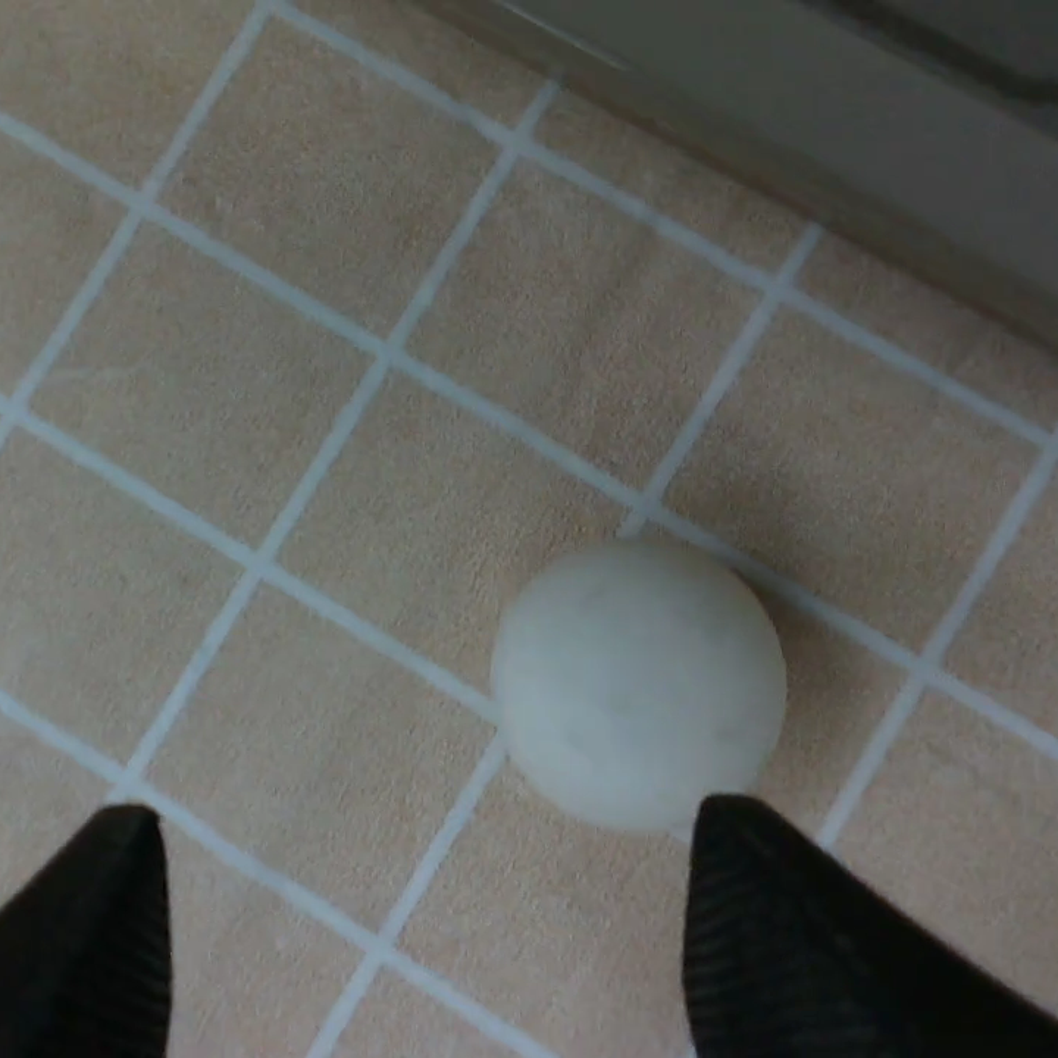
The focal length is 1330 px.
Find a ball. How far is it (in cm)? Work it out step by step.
Location: (638, 663)
Opposite edges: (492, 686), (785, 686)
Apparent size = 785 - 492 = 293 px
Physical size ≈ 3.8 cm
Depth = focal length · physical size / apparent size = 1330 · 3.8 / 293 = 17.2 cm
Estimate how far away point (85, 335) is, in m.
0.217
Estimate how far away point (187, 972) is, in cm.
20.5
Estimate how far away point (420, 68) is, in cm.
21.7
